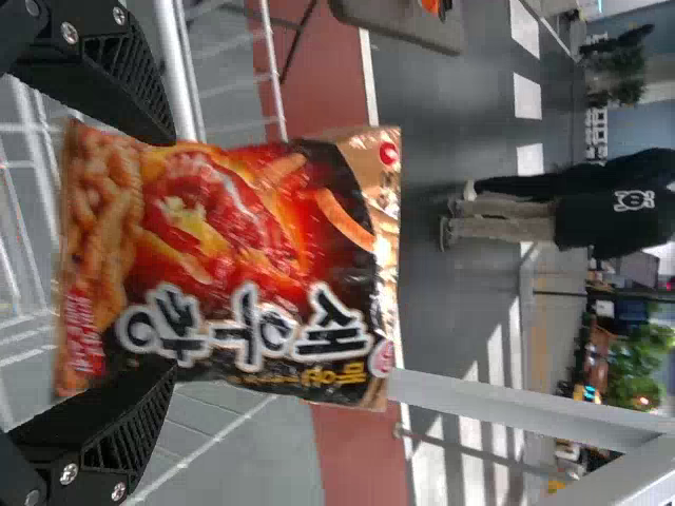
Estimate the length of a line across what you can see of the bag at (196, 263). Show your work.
Physical size: about 18.5 cm
Opposite edges: (62, 259), (397, 269)
Apparent size = sqrt((397 - 62)^2 + (269 - 259)^2) = 335 px
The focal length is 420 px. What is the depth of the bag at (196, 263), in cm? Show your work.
Depth = focal length * physical size / apparent size = 420 * 18.5 / 335 = 23.2 cm
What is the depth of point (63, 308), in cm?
22.6
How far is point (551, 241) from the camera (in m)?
2.860
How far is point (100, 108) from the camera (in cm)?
12.9
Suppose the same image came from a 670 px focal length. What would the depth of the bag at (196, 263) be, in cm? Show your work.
Depth = focal length * physical size / apparent size = 670 * 18.5 / 335 = 37.0 cm
